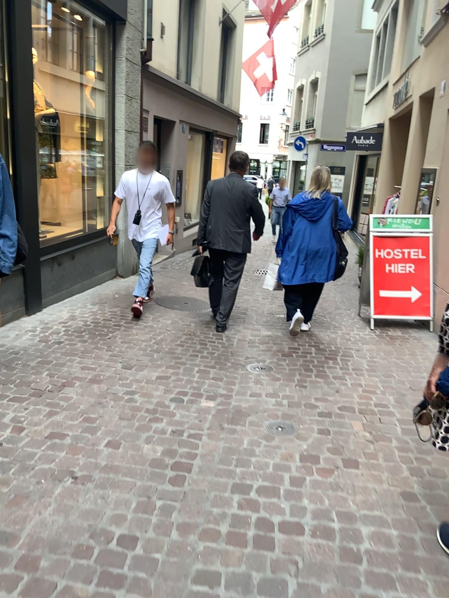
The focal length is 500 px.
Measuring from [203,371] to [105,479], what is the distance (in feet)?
4.92

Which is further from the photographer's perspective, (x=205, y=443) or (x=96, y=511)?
(x=205, y=443)

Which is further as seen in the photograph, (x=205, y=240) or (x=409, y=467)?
(x=205, y=240)

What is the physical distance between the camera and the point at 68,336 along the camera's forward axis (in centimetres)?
413

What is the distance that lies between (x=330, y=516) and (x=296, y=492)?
197 millimetres

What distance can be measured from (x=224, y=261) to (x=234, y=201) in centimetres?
57

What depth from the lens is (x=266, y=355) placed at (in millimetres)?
4141

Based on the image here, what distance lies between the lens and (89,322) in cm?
454

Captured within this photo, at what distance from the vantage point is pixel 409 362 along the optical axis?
4059 mm

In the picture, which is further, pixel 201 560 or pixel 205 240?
pixel 205 240

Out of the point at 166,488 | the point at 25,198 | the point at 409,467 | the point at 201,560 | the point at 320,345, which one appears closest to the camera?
the point at 201,560

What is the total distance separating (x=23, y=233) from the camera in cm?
312

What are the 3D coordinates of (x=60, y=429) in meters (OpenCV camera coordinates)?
(-0.86, 0.73, 2.65)

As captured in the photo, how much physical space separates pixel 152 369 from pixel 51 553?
1.89m

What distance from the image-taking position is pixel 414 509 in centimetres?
220

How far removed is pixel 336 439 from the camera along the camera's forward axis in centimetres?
278

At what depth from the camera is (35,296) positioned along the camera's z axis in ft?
14.7

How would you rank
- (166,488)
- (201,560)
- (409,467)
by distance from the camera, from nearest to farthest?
(201,560), (166,488), (409,467)

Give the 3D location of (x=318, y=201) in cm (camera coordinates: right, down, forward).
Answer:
(84, -82, 446)

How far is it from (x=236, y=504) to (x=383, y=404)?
148 cm

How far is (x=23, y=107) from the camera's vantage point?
3906 mm

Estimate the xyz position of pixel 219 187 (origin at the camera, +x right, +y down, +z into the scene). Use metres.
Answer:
(-0.03, -0.96, 4.54)

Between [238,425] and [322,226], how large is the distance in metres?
2.25
